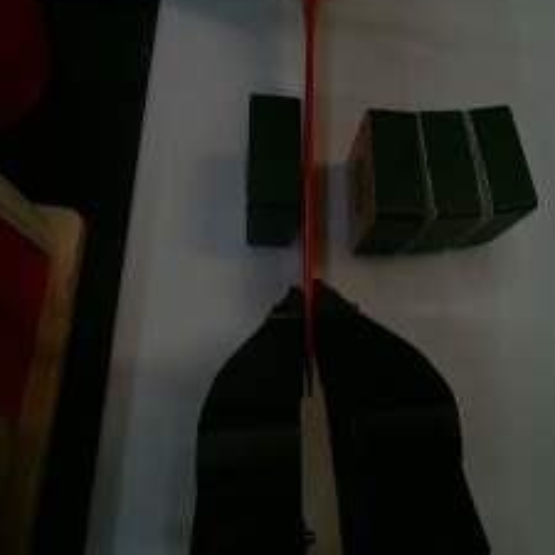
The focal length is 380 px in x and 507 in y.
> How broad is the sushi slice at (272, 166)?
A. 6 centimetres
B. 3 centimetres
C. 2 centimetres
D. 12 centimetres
C
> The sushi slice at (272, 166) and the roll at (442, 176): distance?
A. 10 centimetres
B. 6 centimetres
B
